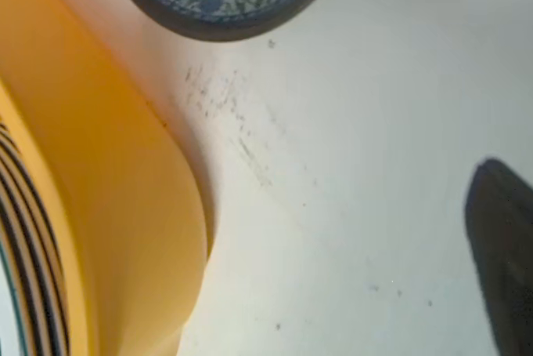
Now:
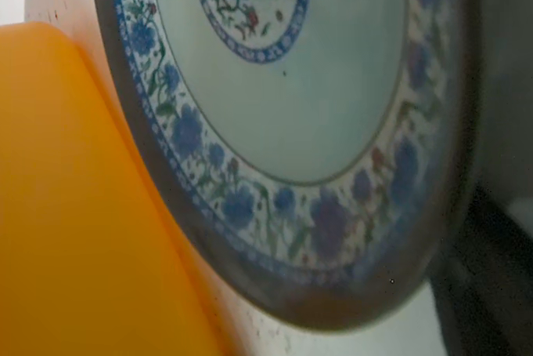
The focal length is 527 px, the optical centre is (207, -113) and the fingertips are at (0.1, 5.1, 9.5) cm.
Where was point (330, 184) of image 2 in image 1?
out of view
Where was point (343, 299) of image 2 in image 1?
out of view
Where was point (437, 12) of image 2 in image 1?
out of view
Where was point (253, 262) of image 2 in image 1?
[228, 21]
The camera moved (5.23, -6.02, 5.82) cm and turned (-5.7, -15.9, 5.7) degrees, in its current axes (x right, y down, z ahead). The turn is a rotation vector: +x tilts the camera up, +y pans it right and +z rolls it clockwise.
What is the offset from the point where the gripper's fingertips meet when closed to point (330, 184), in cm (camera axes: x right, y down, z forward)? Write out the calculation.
Same point in image 1: out of view, so can't triangulate
Depth by eye ~ 11.4 cm
Right of the camera ~ 2.7 cm
Down from the camera ~ 6.0 cm
From the fingertips = (right, down, depth) - fingertips = (2.7, 6.0, 11.4) - (0.1, 5.1, 9.5) = (2.6, 0.9, 1.9) cm
Between the fingers? maybe
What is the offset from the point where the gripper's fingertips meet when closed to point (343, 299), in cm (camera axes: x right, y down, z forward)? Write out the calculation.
Same point in image 1: out of view, so can't triangulate
Depth by eye ~ 9.8 cm
Right of the camera ~ 2.5 cm
Down from the camera ~ 7.1 cm
From the fingertips = (right, down, depth) - fingertips = (2.5, 7.1, 9.8) - (0.1, 5.1, 9.5) = (2.4, 2.0, 0.3) cm
Between the fingers? no
